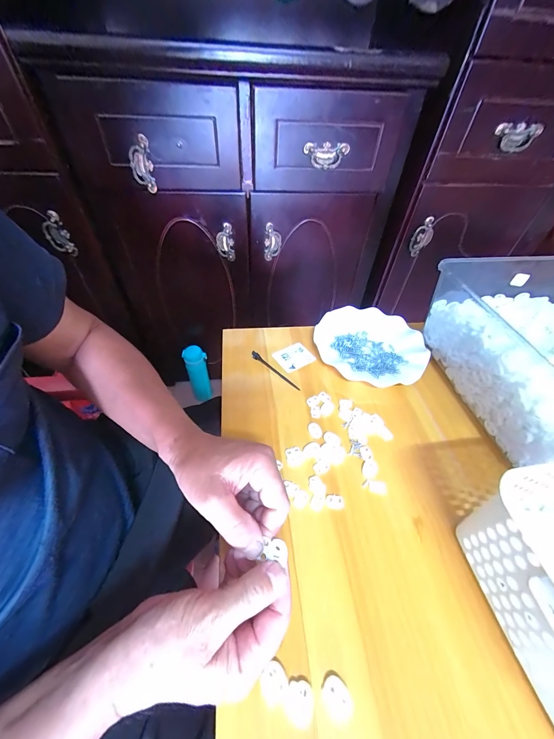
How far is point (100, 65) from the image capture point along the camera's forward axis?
434 millimetres

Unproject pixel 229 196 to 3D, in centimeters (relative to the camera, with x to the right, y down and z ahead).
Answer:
(-10.1, -37.3, 60.3)

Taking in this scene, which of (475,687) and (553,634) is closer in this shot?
(553,634)

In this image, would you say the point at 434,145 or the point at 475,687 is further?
the point at 434,145

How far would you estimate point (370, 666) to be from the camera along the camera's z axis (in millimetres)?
232

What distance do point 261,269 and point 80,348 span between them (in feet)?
1.63

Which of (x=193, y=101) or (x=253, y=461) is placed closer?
(x=253, y=461)

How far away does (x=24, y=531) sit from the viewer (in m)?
0.22

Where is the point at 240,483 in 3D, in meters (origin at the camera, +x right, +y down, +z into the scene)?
(-0.031, 0.098, 0.239)

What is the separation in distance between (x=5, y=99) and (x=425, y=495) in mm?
832

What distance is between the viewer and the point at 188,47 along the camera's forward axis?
0.44 m

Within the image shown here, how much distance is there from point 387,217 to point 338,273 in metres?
0.17

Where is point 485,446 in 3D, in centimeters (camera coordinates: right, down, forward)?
(28.0, 10.3, 37.7)

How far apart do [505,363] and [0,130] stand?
0.83 meters

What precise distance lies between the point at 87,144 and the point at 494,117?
2.441 feet

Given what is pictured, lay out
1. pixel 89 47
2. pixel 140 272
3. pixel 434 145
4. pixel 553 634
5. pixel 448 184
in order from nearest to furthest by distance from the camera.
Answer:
pixel 553 634, pixel 89 47, pixel 434 145, pixel 448 184, pixel 140 272

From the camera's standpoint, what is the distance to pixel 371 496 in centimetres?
32.5

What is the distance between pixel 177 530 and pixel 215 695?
18.4cm

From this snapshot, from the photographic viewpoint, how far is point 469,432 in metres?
0.39

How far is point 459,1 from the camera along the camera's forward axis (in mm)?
407

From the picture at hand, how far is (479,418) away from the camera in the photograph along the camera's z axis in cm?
38.9

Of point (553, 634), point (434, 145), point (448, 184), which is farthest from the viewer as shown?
point (448, 184)

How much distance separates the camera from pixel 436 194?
59.9 centimetres
